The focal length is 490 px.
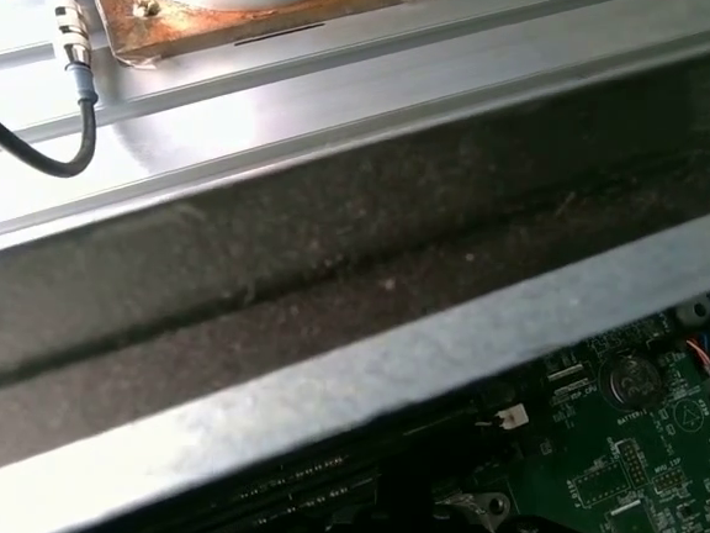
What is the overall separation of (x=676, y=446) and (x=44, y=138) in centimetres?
29.0

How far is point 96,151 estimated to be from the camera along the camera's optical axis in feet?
0.715

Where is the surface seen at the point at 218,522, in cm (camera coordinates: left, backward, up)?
(4.6, -16.1, -8.6)

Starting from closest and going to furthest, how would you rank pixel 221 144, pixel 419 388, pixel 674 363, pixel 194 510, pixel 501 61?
1. pixel 419 388
2. pixel 194 510
3. pixel 674 363
4. pixel 221 144
5. pixel 501 61

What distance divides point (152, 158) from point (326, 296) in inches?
8.28

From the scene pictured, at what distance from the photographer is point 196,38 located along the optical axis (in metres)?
0.228

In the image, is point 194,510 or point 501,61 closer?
point 194,510

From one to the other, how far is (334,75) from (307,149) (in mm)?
41

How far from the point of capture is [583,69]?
244 mm

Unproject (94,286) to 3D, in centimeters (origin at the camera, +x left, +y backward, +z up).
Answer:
(1.7, -3.1, -0.1)

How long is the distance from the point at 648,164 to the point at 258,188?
29 mm

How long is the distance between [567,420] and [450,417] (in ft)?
0.151

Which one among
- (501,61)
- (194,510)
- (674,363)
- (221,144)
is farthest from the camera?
(501,61)

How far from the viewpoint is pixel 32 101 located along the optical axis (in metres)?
0.223

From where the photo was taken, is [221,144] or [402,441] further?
[221,144]

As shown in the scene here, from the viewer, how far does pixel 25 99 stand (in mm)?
223

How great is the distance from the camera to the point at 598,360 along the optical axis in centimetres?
18.5

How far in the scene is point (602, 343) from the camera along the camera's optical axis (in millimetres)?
187

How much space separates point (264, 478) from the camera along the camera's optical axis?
0.542 feet

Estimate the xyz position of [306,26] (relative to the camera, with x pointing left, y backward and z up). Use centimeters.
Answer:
(2.3, -24.0, 11.6)

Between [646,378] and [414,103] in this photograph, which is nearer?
[646,378]

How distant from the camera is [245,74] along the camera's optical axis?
0.232 metres

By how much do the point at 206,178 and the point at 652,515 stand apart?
0.223m
